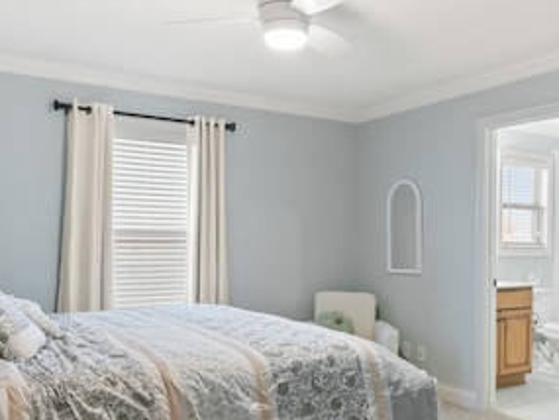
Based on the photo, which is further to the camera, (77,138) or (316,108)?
(316,108)

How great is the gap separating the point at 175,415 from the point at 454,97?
3300 mm

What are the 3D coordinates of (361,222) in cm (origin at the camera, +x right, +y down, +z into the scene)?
(76, 13, 515)

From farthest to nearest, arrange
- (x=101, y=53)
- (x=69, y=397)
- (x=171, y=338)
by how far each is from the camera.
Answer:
(x=101, y=53), (x=171, y=338), (x=69, y=397)

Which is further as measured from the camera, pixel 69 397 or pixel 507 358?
pixel 507 358

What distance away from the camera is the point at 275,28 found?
2644 mm

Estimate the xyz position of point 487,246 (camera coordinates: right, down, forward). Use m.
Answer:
(1.48, 0.26, 3.95)

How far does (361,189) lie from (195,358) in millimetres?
3353

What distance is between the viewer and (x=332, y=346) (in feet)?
7.37

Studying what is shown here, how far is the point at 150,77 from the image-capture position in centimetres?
431

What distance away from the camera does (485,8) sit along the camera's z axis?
291 centimetres

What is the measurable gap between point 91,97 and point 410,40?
2238 mm

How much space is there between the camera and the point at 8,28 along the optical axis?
11.2 feet

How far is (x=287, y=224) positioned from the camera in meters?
4.88

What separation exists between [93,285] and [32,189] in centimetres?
75

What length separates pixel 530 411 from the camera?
3.98m

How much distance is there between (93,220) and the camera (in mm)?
4052

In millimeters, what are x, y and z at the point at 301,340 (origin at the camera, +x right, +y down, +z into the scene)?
(94, 541, 2318)

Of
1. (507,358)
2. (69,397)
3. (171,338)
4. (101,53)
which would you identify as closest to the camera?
(69,397)

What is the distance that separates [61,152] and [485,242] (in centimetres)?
300

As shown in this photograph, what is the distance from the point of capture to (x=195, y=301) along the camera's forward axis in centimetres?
438

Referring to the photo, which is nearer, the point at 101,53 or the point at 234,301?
the point at 101,53

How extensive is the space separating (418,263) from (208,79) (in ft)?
6.98
